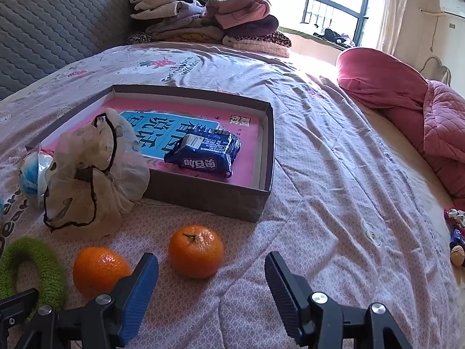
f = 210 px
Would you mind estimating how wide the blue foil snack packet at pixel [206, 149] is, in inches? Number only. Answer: 2.6
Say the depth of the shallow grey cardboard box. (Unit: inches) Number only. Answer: 7.1
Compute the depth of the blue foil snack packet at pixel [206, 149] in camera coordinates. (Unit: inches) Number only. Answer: 8.2
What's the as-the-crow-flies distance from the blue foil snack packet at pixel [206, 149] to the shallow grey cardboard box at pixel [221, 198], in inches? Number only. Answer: 2.3
